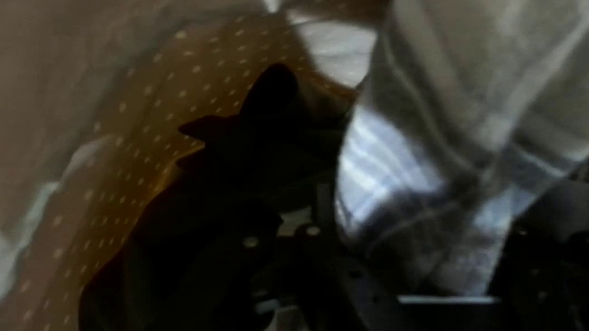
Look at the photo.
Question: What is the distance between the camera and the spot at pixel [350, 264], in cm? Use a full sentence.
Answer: Measured from the camera, the spot at pixel [350, 264] is 9.9 centimetres away.

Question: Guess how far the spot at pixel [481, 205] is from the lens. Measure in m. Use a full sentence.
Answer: The spot at pixel [481, 205] has a depth from the camera of 0.107 metres.

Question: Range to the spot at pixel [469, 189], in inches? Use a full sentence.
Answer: The depth of the spot at pixel [469, 189] is 4.3 inches.

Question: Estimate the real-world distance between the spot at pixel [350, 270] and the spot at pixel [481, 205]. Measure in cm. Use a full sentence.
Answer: The straight-line distance between the spot at pixel [350, 270] and the spot at pixel [481, 205] is 4.1 centimetres.

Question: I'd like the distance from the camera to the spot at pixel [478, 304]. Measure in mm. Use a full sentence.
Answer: The z-distance from the camera to the spot at pixel [478, 304] is 92 millimetres.

